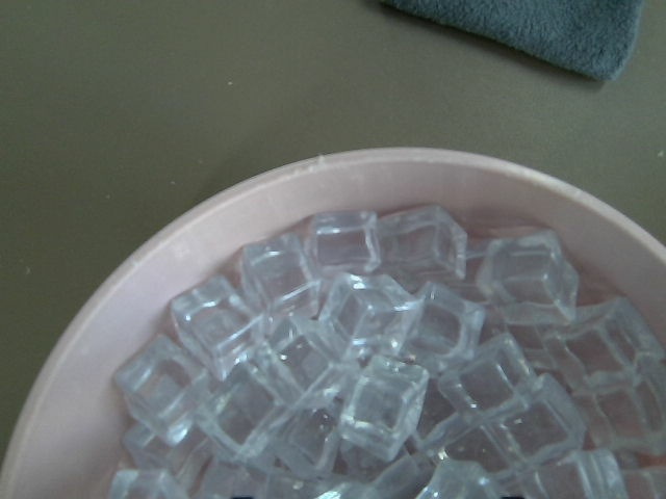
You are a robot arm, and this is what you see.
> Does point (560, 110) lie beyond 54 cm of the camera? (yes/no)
No
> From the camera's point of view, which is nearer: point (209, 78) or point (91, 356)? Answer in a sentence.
Point (91, 356) is closer to the camera.
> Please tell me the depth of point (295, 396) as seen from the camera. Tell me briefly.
15.3 cm.
